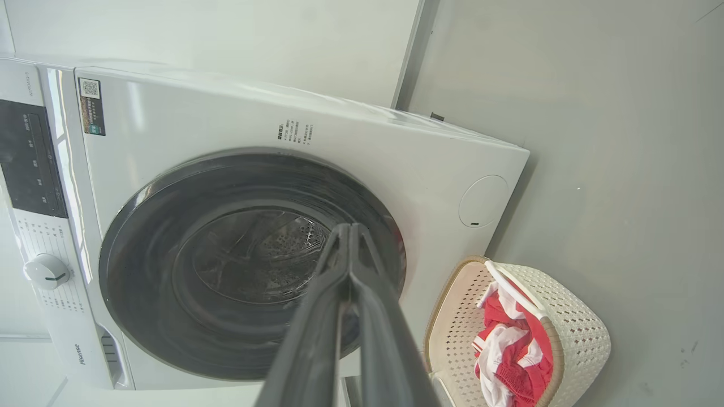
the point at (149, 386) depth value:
56 cm
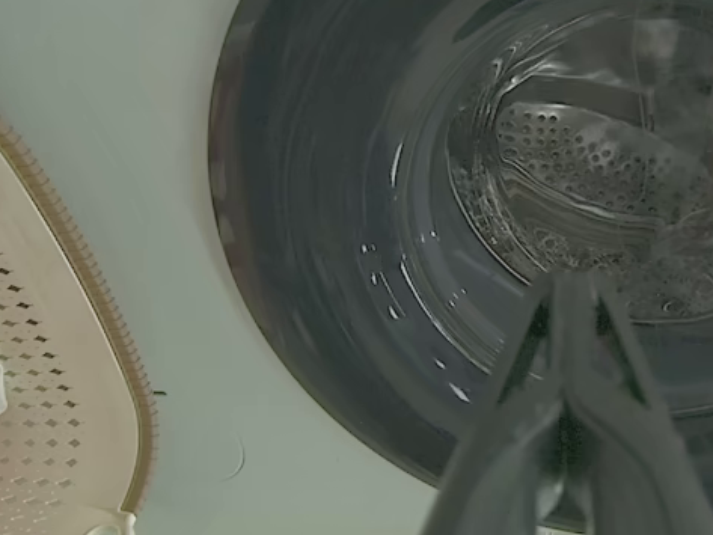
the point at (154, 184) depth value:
52 cm
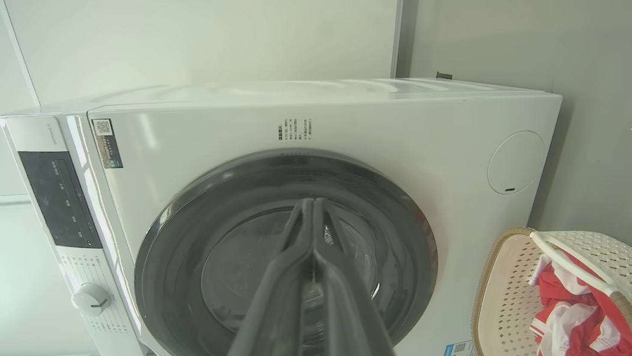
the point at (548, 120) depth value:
46 cm
